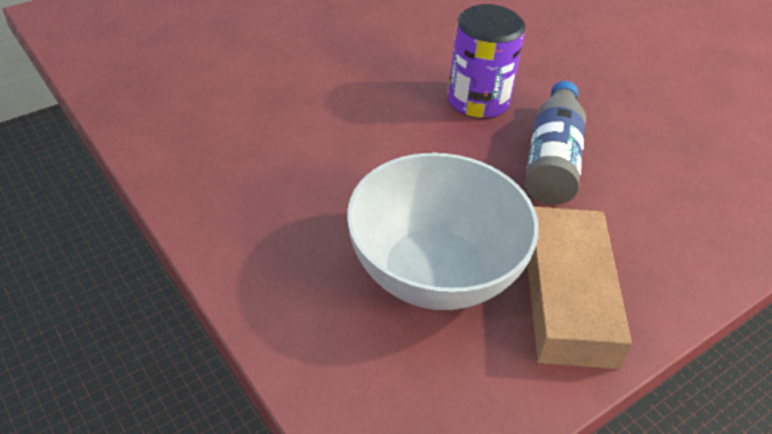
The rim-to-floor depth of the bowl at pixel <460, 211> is 6.6cm.
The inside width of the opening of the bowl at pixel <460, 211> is 16.0cm.
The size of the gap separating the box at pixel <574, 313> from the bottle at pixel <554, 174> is 3.8cm.
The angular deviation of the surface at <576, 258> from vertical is 90 degrees.
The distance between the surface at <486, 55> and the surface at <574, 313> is 30.9cm.
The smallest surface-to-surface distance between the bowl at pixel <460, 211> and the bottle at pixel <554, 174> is 5.7cm.
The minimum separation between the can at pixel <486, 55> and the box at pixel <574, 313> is 17.5cm.
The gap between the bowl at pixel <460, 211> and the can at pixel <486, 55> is 14.7cm.
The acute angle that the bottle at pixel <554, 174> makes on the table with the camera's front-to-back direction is 11 degrees.
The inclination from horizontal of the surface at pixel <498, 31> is 2 degrees.
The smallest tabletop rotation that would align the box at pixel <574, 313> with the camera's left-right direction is 87 degrees.
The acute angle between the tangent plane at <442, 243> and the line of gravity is 90 degrees.
